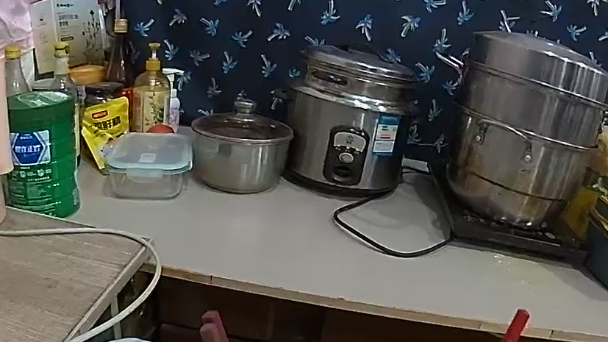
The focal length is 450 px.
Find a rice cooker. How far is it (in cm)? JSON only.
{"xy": [351, 107], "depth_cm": 76.5}
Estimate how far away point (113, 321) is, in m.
0.411
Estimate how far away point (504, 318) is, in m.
0.569
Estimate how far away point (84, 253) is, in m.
0.520
